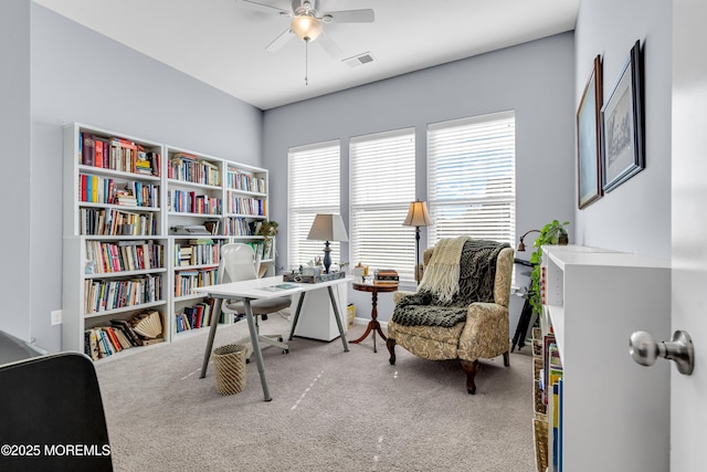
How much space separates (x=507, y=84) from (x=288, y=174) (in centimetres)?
289

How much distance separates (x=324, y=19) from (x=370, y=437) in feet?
9.30

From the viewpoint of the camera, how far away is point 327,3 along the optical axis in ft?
8.91

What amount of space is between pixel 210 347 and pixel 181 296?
1.30 meters

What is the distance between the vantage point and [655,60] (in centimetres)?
114

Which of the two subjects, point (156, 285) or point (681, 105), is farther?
point (156, 285)

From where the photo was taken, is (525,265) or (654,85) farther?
(525,265)

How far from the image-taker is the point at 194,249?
150 inches

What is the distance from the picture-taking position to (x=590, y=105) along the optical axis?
2.10 metres

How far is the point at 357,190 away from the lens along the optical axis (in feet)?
14.1

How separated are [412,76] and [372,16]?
151 cm

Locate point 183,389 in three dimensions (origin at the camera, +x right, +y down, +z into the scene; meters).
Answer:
(-1.16, 1.05, 2.36)

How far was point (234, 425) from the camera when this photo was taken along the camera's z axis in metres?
1.92

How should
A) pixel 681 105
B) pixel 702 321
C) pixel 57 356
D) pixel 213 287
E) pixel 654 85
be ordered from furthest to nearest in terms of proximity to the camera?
pixel 213 287 > pixel 654 85 > pixel 57 356 > pixel 681 105 > pixel 702 321

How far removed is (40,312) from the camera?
279 cm

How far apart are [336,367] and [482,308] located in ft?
3.97

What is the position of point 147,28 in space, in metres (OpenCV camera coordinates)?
(-1.82, -1.83, 3.06)

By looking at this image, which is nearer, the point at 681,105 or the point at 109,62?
the point at 681,105

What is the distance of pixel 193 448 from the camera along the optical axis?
5.64ft

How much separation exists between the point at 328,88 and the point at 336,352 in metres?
3.11

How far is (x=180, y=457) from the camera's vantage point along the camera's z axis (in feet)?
5.42

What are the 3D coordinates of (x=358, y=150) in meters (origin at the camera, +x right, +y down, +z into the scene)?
(0.06, -1.05, 4.29)

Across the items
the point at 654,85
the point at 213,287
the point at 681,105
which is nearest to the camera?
the point at 681,105
